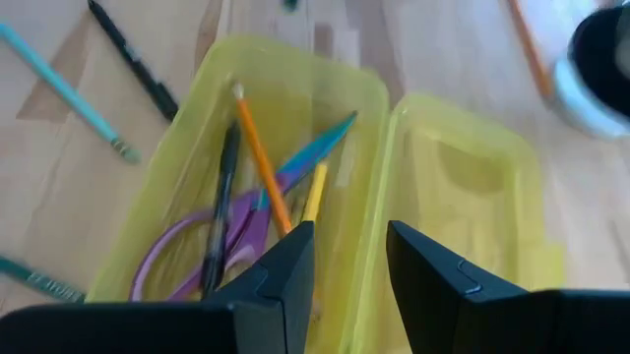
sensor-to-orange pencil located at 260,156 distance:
23.5 cm
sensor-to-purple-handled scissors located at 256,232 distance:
21.4 cm
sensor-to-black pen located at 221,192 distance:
22.1 cm
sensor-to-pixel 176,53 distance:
26.8 cm
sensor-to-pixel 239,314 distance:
3.8 cm
